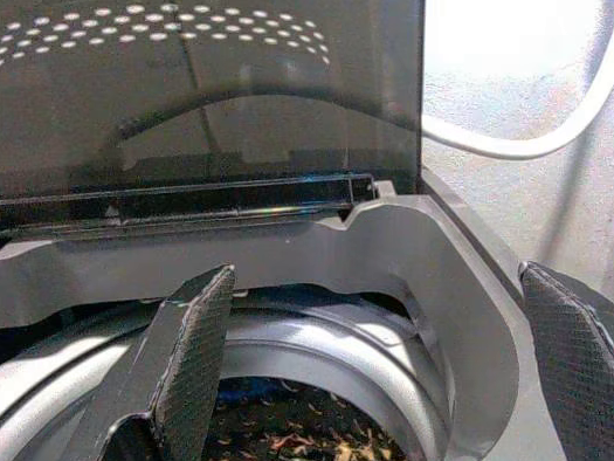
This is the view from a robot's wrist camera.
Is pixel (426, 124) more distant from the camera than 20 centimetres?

Yes

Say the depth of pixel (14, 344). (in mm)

Approximately 442 millimetres.

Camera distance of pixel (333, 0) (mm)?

Maybe 354 millimetres.

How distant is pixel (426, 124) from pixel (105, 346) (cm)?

It comes to 36.6 centimetres.

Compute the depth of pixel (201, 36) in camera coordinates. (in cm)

36.0 centimetres.

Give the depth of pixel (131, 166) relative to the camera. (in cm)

Roughly 40.6 centimetres from the viewpoint.

